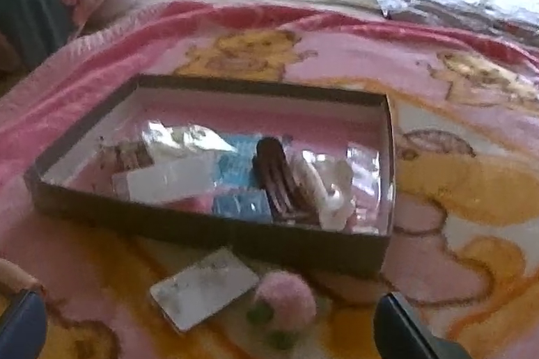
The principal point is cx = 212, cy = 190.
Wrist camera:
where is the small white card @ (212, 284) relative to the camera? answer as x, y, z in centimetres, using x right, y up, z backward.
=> 0.2, -6.7, -27.4
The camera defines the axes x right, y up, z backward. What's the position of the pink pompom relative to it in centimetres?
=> 4.1, -6.3, -23.8
